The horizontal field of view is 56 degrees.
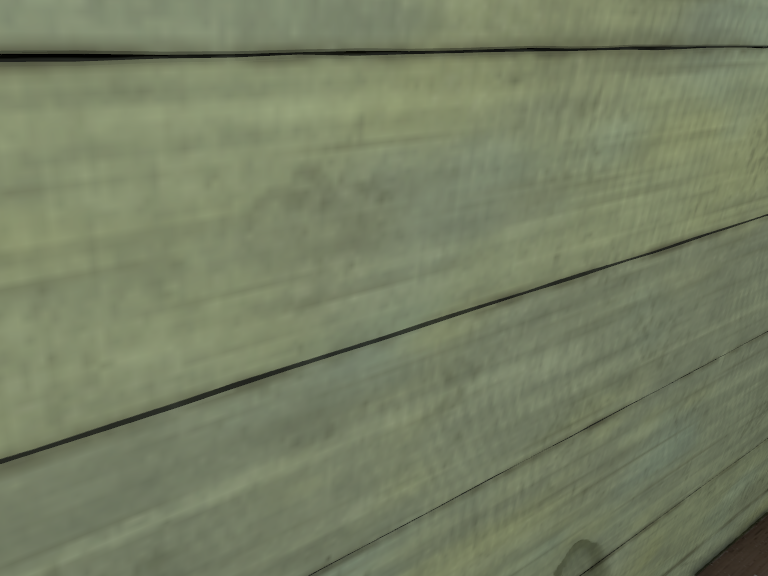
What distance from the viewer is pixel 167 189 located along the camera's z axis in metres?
0.335

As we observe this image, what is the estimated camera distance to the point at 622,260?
0.632 metres

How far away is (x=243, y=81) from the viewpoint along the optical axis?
33.9cm

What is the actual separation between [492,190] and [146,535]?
301 millimetres

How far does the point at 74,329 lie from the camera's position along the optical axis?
0.332 metres

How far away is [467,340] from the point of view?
52.9cm

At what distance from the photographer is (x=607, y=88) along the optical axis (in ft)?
1.717

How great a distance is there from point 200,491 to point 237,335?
0.099 m

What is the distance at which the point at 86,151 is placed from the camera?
0.306 metres

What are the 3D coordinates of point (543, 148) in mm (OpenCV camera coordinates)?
(111, -97, 502)

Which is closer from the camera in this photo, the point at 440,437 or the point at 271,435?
the point at 271,435

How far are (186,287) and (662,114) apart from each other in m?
0.418

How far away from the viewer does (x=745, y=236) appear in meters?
0.782

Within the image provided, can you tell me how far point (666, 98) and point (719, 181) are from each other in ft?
0.518

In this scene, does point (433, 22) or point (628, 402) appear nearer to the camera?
point (433, 22)

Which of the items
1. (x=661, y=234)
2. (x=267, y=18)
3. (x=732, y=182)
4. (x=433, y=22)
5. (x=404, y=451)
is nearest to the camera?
(x=267, y=18)

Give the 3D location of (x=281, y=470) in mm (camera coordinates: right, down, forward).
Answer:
(-65, 115, 454)

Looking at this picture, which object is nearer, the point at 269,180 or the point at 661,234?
the point at 269,180

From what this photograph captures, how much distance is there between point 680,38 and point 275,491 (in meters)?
0.450

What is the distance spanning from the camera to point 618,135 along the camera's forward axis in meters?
0.555

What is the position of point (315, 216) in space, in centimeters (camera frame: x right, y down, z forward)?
(-3.8, -3.9, 39.7)

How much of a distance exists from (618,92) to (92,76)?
15.04 inches

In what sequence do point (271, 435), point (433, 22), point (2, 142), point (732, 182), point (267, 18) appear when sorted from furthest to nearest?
point (732, 182) > point (271, 435) > point (433, 22) > point (267, 18) > point (2, 142)
